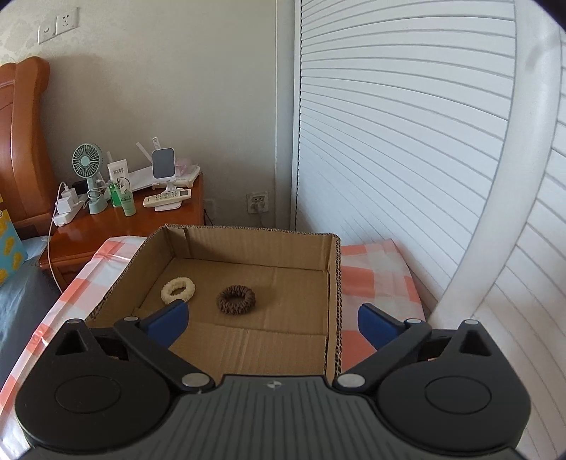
To retreat from the cream scrunchie at pixel column 178, row 291, should a gripper at the image's centre head left or right in the picture?
right
Does dragging the cream scrunchie at pixel column 178, row 291 rightward take it away from the middle of the image?
no
